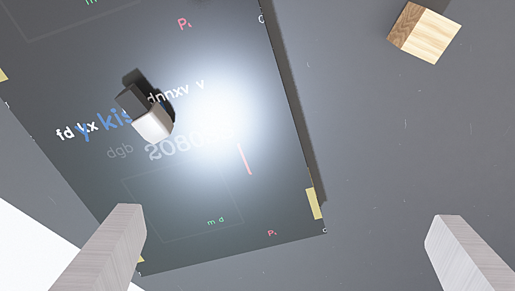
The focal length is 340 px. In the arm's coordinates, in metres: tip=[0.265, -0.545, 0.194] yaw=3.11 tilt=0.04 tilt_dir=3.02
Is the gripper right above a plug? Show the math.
Plug: pixel (145, 114)
Spot straight below the gripper: (269, 94)
Offset right in the image ≈ -0.075 m
Offset up in the image ≈ -0.007 m
Image right, in the arm's axes = (cos(yaw), sin(yaw)) = (cos(3.11), sin(3.11)) = (-1.000, 0.032)
Image up, in the arm's axes = (-sin(yaw), cos(yaw)) = (-0.032, -1.000)
Move = offset right × image right + offset up × image up = -0.075 × (-1.000, 0.032) + (-0.007) × (-0.032, -1.000) = (0.075, 0.005) m
New position = tip + move = (0.265, -0.545) + (0.075, 0.005) = (0.340, -0.540) m
Length of the move = √(0.075² + 0.005²) = 0.075 m
Lined up (within 0.02 m)? 0.075 ≥ 0.02, so no
